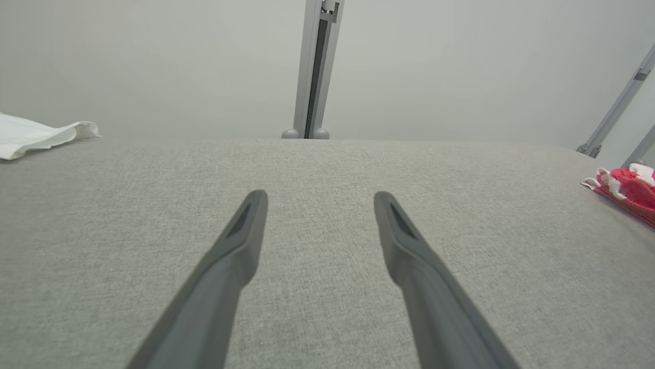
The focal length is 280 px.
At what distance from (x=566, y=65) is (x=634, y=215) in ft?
2.15

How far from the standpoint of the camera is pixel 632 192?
30.2 cm

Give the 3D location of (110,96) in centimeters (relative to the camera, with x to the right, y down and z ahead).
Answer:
(-40.1, -16.3, 50.9)

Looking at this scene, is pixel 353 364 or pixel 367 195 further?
pixel 367 195

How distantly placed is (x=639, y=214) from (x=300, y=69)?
0.56 meters

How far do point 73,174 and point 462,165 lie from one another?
399mm

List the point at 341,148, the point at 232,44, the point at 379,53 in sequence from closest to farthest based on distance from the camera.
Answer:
the point at 341,148 → the point at 232,44 → the point at 379,53

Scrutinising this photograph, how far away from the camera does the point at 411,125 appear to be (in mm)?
734

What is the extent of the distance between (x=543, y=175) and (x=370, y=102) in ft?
1.32

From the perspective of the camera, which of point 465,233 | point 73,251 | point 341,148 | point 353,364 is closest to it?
point 353,364

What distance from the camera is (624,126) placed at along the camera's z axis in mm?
943

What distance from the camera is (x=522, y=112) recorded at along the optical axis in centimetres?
80.8

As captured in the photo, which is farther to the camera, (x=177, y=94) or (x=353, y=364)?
(x=177, y=94)

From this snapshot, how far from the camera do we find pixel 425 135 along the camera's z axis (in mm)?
767

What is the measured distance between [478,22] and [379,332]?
2.337 feet

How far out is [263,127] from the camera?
2.064 ft

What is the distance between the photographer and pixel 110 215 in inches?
7.79

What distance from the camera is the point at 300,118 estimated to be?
2.114 feet

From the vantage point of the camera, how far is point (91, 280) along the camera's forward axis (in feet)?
0.51

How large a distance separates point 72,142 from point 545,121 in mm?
1119

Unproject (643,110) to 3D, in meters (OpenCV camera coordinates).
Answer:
(1.074, -0.248, 0.888)

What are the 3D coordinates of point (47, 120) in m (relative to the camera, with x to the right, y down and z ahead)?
(-0.519, -0.118, 0.502)
